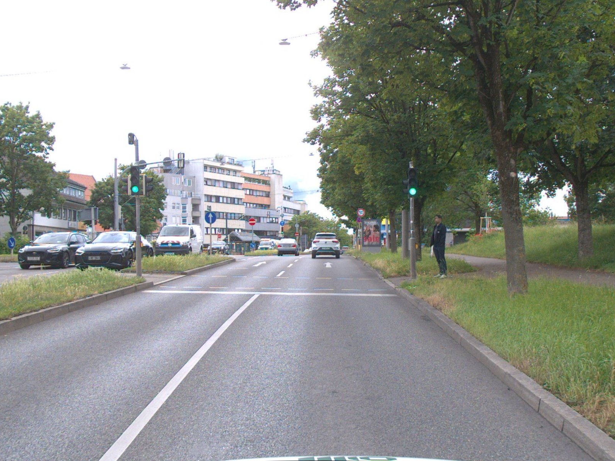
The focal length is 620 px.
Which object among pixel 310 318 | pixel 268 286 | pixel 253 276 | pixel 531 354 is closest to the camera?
pixel 531 354

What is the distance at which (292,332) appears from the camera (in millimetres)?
9250

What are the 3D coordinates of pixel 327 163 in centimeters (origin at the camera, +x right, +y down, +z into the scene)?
(117, -376, 3648)

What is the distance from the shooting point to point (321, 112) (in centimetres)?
2327

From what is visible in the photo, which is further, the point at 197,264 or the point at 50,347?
the point at 197,264

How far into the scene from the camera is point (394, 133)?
74.1 ft

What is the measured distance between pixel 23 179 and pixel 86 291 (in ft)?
158

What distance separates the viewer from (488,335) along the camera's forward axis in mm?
7710

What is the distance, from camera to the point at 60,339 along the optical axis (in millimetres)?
8615

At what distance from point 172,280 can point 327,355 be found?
38.5 ft

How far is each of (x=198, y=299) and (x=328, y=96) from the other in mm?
12822

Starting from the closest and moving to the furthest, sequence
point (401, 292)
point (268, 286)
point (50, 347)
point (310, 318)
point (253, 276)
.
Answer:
point (50, 347) → point (310, 318) → point (401, 292) → point (268, 286) → point (253, 276)

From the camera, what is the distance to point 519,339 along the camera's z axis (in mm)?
7068

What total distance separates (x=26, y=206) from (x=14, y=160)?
4.64 m

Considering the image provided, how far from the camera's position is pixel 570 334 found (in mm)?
6872

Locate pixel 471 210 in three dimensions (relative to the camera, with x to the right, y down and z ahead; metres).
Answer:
(13.00, -1.52, 49.09)

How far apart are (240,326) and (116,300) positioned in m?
4.73

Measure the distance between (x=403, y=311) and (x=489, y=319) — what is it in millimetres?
2888

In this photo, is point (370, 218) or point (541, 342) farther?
point (370, 218)

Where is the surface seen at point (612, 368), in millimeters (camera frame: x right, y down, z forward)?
(2650, 1146, 5358)

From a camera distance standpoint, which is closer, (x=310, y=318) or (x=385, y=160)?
(x=310, y=318)

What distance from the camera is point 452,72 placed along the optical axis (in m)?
11.2

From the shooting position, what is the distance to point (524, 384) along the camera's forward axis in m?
5.87
